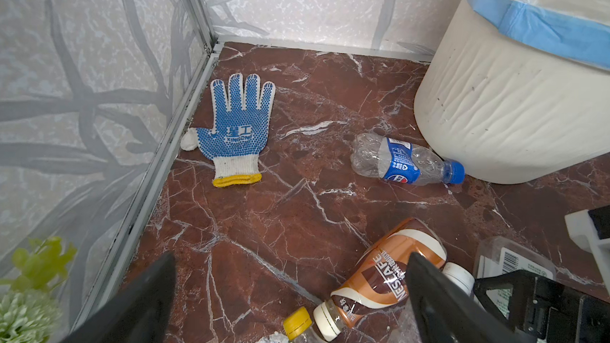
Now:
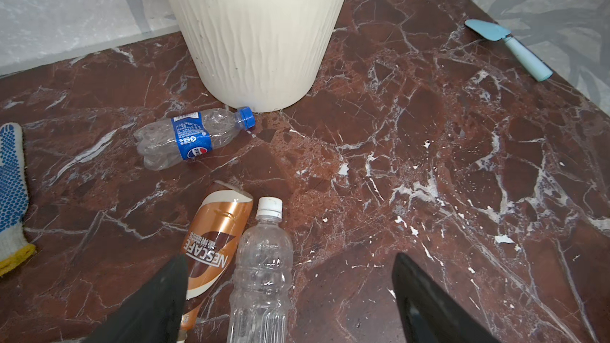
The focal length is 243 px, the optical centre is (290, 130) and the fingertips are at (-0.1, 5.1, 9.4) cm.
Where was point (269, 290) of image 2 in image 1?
out of view
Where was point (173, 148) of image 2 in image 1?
[377, 163]
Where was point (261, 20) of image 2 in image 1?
[573, 109]
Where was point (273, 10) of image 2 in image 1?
[601, 106]
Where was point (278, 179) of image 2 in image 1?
[464, 252]
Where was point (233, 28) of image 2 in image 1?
[528, 101]
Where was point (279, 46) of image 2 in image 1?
[564, 136]
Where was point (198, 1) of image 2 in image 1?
[508, 64]
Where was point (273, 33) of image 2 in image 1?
[573, 124]
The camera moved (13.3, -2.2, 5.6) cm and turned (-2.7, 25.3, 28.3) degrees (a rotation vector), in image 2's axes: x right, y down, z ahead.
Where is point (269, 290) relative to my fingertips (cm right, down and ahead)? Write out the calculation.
In image 1: out of view, so can't triangulate
Estimated depth ≈ 24.1 cm
Right of the camera ≈ -2.0 cm
Down from the camera ≈ 14.9 cm
Offset = (right, down, depth) − fingertips = (-2.0, 14.9, 24.1) − (-0.1, 5.1, 9.4) = (-1.9, 9.8, 14.7) cm
Between the fingers? no
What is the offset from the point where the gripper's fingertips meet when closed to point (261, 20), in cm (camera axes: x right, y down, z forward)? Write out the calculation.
In image 1: (573, 109)
Lens distortion: small
Without the rotation = (573, 109) rotated by (2.7, -25.3, -28.3) degrees = (372, 30)
Parallax in x = 372 − 261 = 111 px
Pixels from centre = 372 − 290 = 82 px
Depth = (focal length × move right − pixels from centre × move ahead) ÷ parallax = (243 × 13.3 − 82 × 5.6) ÷ 111 = (3231.9 − 459.2) ÷ 111 = 2772.7 ÷ 111 = 25.0 cm
Right of the camera ≈ -2.9 cm
Down from the camera ≈ -10.6 cm
Offset = (right, down, depth) − fingertips = (-2.9, -10.6, 25.0) − (-0.1, 5.1, 9.4) = (-2.8, -15.7, 15.6) cm
Between the fingers? no
